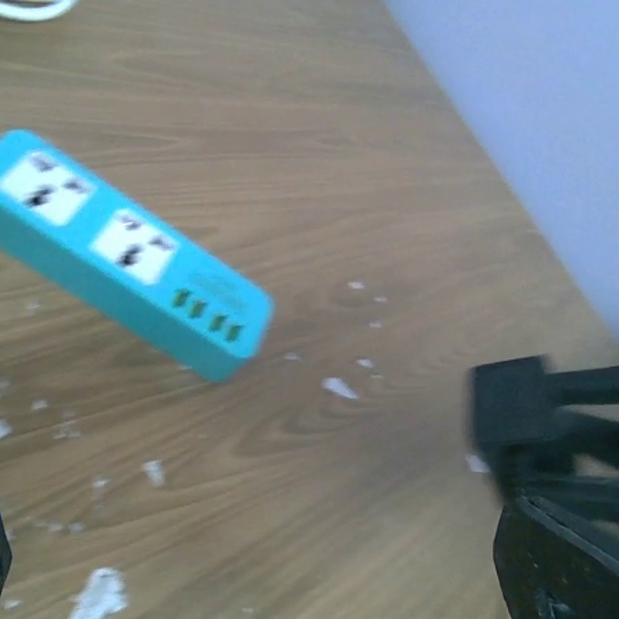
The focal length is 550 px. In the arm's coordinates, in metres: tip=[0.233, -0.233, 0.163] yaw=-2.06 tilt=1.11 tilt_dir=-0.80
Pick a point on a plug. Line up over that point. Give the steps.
Plug: pixel (28, 197)
Going straight down, the gripper lands at: (40, 616)
Error right in the image ≈ -0.046 m
Error up in the image ≈ 0.168 m
Image right, in the arm's axes = (cos(yaw), sin(yaw)) = (cos(-2.06), sin(-2.06)) = (-0.470, -0.883)
Image up, in the arm's axes = (-sin(yaw), cos(yaw)) = (0.883, -0.470)
Move = error right × image right + error up × image up = -0.046 × (-0.470, -0.883) + 0.168 × (0.883, -0.470) = (0.170, -0.038) m
New position = tip + move = (0.233, -0.233) + (0.170, -0.038) = (0.403, -0.271) m
Length of the move = √(0.170² + (-0.038)²) = 0.174 m
Lined up to begin with (within 0.02 m)? 0.174 ≥ 0.02, so no
